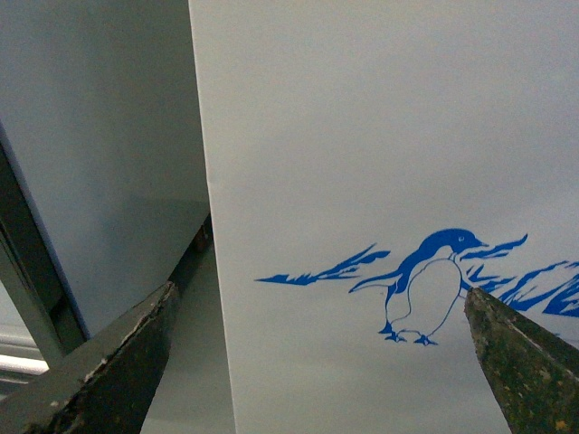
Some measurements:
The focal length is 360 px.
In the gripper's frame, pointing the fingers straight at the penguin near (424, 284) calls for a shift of 10.5 cm right and 12.7 cm down.
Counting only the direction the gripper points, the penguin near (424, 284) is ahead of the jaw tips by 15.8 cm.
